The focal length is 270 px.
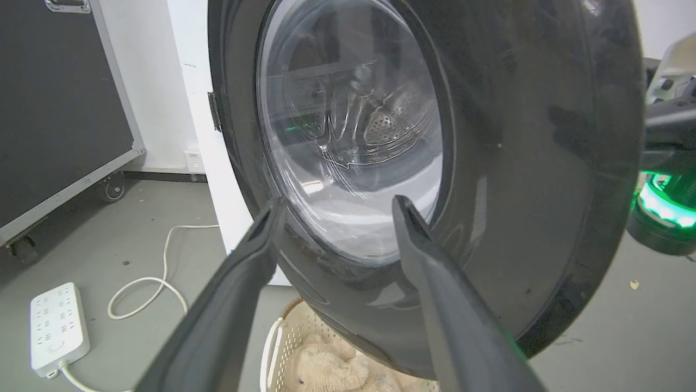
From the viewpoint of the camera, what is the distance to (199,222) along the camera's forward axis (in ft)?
3.103

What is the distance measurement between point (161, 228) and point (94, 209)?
0.369 meters

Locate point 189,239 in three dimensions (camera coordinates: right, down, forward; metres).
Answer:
(-0.509, 0.163, 0.869)

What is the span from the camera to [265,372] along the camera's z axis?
0.370m

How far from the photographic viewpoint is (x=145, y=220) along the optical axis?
96.2 centimetres

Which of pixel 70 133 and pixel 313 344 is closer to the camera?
pixel 313 344

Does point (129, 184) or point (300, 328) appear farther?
point (129, 184)

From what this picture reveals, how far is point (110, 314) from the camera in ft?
2.067

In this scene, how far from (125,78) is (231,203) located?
881mm

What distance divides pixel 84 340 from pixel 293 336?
481 mm

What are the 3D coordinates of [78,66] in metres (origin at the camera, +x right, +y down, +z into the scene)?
(-0.876, -0.408, 0.829)

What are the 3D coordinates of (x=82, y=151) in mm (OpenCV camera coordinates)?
(-896, -131, 878)

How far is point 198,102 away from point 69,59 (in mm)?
771

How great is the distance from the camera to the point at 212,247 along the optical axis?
835 mm

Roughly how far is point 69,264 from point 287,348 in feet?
2.626

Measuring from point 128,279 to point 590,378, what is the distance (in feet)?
3.759

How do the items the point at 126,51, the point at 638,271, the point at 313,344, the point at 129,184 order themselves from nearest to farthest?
the point at 313,344 < the point at 638,271 < the point at 126,51 < the point at 129,184

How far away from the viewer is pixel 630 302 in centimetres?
66.1

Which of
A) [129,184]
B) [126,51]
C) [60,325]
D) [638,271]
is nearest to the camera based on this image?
[60,325]

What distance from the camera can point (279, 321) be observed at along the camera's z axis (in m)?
0.448

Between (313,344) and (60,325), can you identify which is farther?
(60,325)

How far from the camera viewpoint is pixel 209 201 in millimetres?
1063

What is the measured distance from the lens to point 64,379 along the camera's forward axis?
0.500 m
